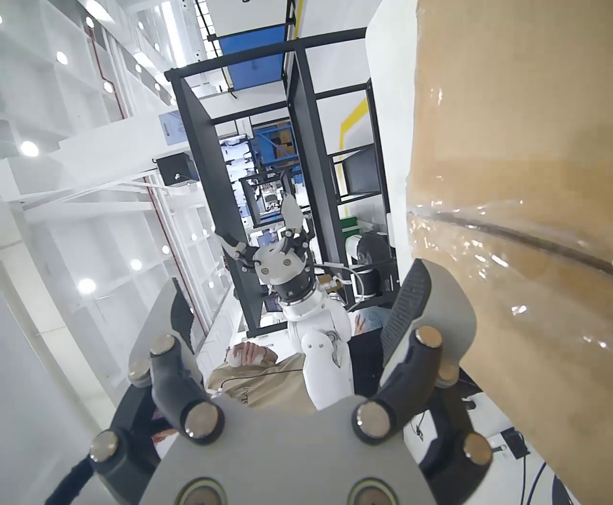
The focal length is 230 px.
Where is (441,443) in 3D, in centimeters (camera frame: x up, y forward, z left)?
(-5.6, 6.3, -4.1)

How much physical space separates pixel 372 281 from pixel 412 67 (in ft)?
4.202

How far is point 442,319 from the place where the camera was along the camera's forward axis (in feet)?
0.253

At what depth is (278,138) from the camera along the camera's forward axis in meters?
3.032

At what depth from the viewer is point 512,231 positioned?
3.75 inches

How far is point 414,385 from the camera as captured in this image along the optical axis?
6.3cm

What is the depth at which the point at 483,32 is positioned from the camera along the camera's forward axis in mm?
82

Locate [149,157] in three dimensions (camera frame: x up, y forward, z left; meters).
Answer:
(1.221, 2.933, 1.956)

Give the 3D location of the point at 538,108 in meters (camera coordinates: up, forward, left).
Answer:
(0.051, 0.072, -0.085)

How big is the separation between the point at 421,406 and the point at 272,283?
1.024 ft

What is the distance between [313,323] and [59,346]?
3.663 m

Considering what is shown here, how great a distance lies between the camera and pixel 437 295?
8.1cm

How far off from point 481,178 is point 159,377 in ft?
0.502

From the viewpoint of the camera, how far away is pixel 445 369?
73 millimetres

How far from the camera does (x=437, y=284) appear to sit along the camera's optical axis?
0.276ft

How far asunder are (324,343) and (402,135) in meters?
0.412

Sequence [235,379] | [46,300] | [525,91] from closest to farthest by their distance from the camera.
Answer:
1. [525,91]
2. [235,379]
3. [46,300]

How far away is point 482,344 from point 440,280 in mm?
85

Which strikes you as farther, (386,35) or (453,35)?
(386,35)

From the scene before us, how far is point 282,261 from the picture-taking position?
1.132 ft

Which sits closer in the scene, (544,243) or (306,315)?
(544,243)

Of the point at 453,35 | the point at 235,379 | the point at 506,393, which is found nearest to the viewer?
the point at 453,35
